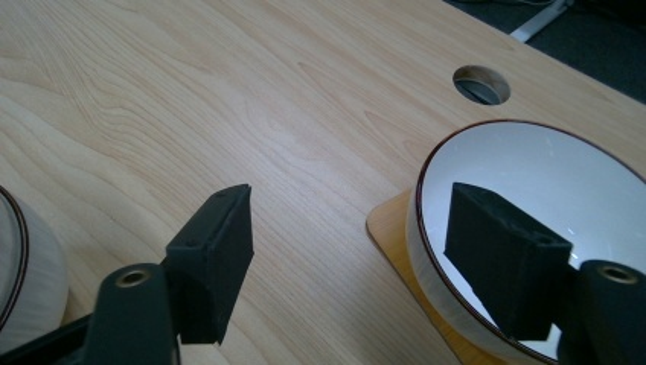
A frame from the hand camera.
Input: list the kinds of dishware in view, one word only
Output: Bowls
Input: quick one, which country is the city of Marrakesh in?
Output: Marrakesh is in Morocco.
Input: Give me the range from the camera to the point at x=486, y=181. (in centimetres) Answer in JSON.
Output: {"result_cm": 18.4}
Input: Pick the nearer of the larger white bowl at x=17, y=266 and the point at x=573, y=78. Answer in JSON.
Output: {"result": "larger white bowl at x=17, y=266"}
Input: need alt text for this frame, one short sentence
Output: A black gripper over a light wood-grain table with two dark-rimmed white bowls.
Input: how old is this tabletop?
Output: Can't tell its age from the photo
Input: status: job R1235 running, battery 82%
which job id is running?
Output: R1235
